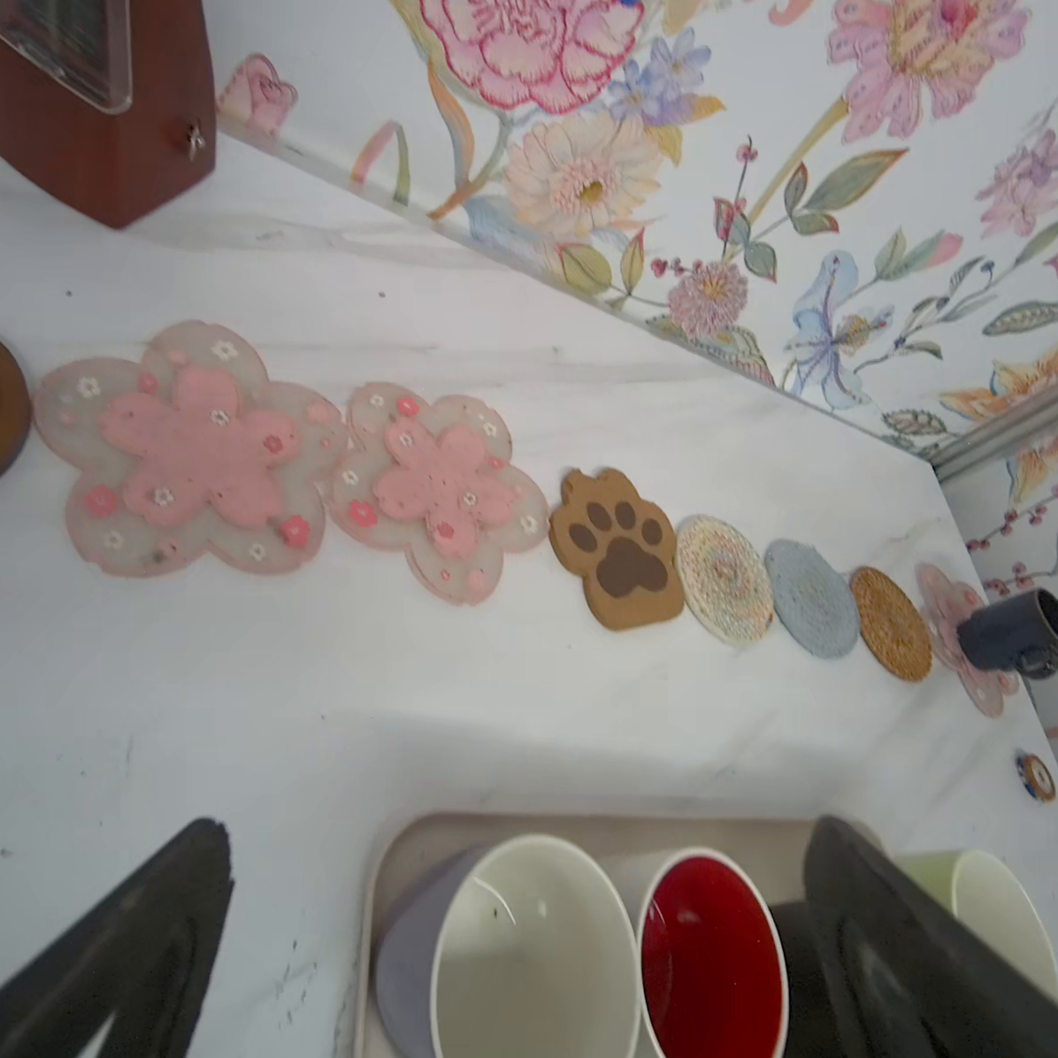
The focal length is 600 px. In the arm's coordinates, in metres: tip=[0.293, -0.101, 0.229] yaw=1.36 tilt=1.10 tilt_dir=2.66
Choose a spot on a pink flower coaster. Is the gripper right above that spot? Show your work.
Pink flower coaster: pixel (204, 451)
Where the gripper would land: (278, 903)
Error right in the picture ≈ -0.079 m
Error up in the picture ≈ 0.200 m
Picture right, in the arm's axes = (cos(yaw), sin(yaw)) = (cos(1.36), sin(1.36)) = (0.209, 0.978)
Picture up, in the arm's axes = (-sin(yaw), cos(yaw)) = (-0.978, 0.209)
Move = error right * picture right + error up * picture up = -0.079 * (0.209, 0.978) + 0.200 * (-0.978, 0.209) = (-0.212, -0.035) m
New position = tip + move = (0.293, -0.101) + (-0.212, -0.035) = (0.081, -0.136) m
Distance to move = sqrt((-0.212)^2 + (-0.035)^2) = 0.215 m
Lined up (within 0.02 m)? 0.215 >= 0.02, so no
